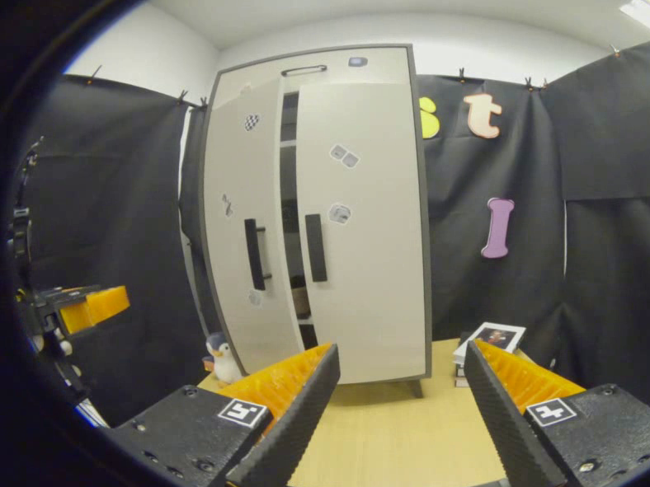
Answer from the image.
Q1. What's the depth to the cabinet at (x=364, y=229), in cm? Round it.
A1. 50 cm

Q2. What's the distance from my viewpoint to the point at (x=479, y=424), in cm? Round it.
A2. 42 cm

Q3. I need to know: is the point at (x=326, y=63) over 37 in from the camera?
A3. no

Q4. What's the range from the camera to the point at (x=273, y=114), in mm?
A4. 426 mm

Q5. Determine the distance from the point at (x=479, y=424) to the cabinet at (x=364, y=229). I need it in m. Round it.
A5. 0.62 m

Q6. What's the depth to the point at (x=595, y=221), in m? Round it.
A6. 0.62 m

